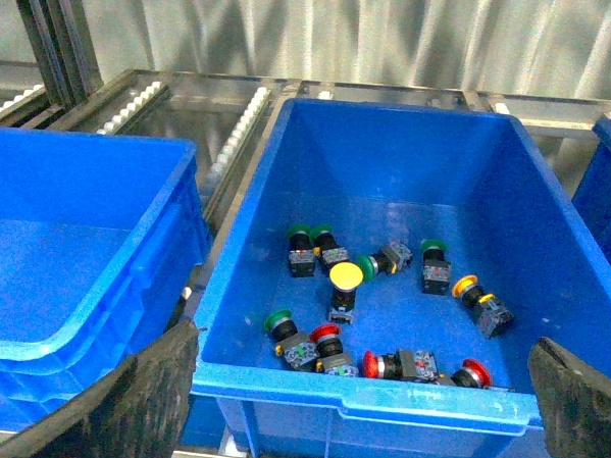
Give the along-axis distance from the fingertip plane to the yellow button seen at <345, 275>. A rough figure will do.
36 centimetres along the approach axis.
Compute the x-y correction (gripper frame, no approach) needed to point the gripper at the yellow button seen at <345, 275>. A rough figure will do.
Go 2 centimetres right and 22 centimetres down.
